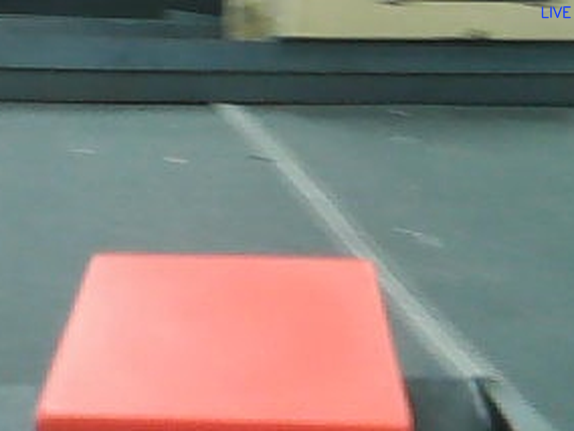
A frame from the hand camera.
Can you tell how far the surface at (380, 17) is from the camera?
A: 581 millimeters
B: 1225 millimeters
B
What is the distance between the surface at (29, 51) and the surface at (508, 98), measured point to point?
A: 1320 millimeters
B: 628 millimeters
B
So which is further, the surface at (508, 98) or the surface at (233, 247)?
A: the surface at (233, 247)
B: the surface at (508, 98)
B
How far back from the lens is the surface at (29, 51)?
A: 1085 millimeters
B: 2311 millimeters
A
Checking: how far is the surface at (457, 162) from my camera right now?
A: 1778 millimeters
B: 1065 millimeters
B
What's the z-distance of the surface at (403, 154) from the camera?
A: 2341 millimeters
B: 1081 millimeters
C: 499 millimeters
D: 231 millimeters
B
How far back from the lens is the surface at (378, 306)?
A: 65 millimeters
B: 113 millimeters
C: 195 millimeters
B
